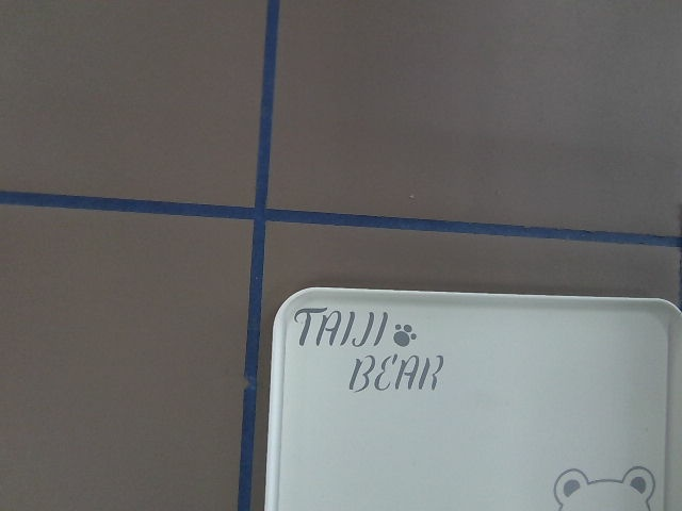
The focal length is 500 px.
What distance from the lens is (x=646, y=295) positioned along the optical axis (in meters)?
0.464

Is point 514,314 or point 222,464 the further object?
point 514,314

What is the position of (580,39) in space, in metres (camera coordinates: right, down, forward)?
(0.223, -0.205, 0.462)

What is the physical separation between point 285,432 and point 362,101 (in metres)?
0.285

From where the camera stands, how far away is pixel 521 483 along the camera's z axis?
1.424 ft

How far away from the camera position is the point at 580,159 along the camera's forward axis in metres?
0.458

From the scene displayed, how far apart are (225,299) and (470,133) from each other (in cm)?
25.7

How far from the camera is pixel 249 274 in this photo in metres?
0.405

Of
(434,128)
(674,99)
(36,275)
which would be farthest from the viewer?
(674,99)

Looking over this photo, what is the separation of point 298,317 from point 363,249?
3.12 inches

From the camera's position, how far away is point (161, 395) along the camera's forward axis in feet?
1.280

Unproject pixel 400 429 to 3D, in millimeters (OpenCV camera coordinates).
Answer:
(49, 145, 418)

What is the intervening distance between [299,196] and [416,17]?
191 millimetres

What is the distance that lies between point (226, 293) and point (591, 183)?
1.130 ft

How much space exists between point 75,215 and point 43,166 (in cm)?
4.5

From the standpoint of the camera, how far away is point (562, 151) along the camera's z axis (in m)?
0.455

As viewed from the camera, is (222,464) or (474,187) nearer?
(222,464)

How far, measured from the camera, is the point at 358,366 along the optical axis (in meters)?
0.415

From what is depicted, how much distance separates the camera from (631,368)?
1.495ft

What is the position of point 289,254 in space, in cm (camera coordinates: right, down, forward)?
(-4.3, -0.3, 41.1)

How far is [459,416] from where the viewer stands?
1.402ft

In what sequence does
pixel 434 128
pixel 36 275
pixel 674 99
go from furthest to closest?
pixel 674 99 > pixel 434 128 > pixel 36 275

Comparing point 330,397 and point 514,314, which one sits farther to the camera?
point 514,314
